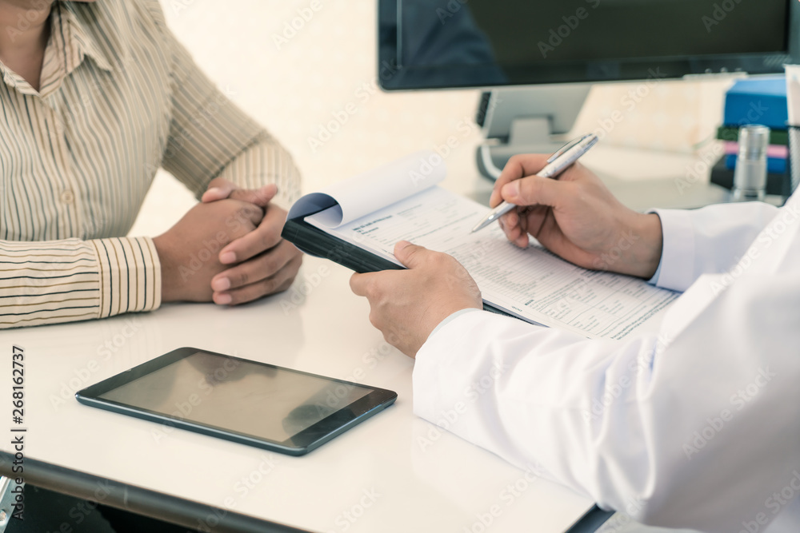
Operator: The silver pen near column 546, row 172 or the black tablet, which one's closer?
Robot: black tablet
Operator: camera to the monitor stand distance pls
[cm] Leave out the unit.
Robot: 125.8
Operator: How far should the jaws open to grab the silver pen near column 546, row 172 in cm? Leave out the unit.
Robot: 1.0
Operator: Longest side of the silver pen near column 546, row 172 — how long in cm? Leave out the unit.
Robot: 13.4
Operator: how far the black clipboard near column 341, row 251 from the monitor stand near column 526, row 121
[cm] Leave out the unit.
Robot: 49.2
Operator: Distance from the black tablet near column 238, row 400 to the silver pen near column 546, row 172 in cm? Leave out the unit.
Robot: 34.8
